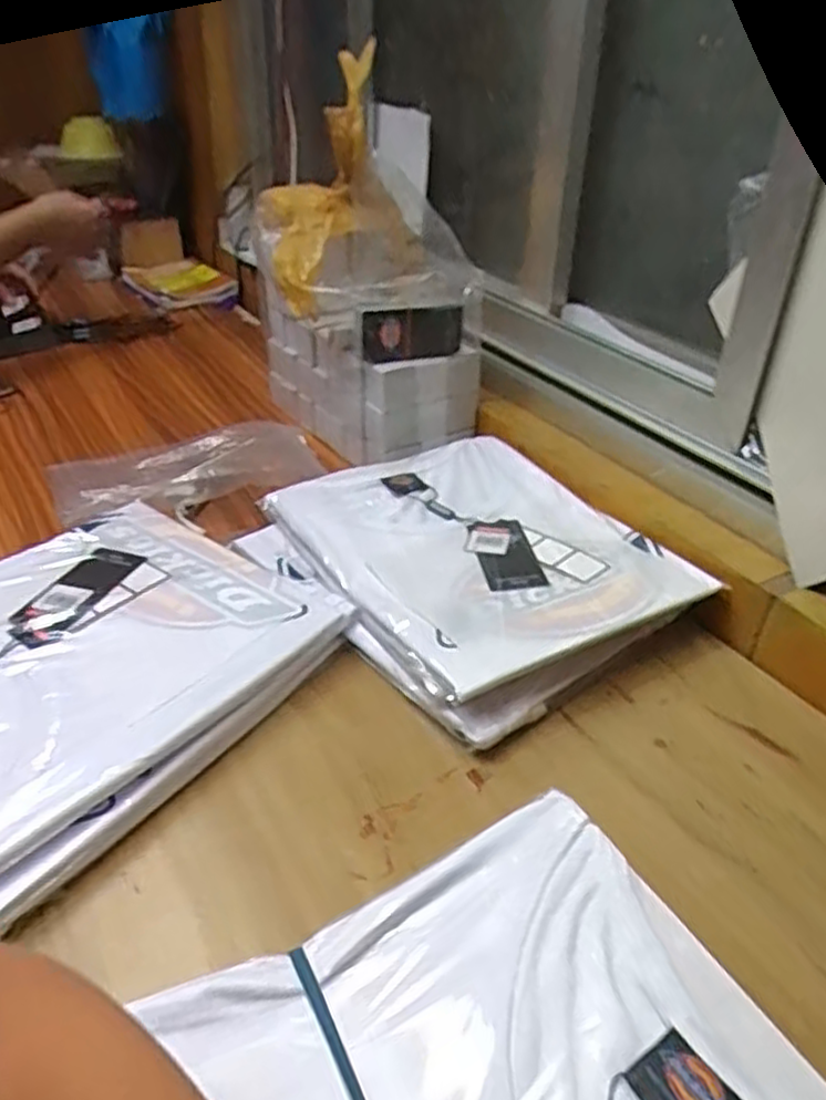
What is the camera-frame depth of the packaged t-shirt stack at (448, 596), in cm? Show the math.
Edges: (329, 474), (514, 734)
Physical size across the line of sight ≈ 28.1 cm
Size in the image = √((514 - 329)² + (734 - 474)²) = 319 px
Focal length ≈ 790 px
Depth = focal length · physical size / size in the image = 790 · 28.1 / 319 = 69.6 cm
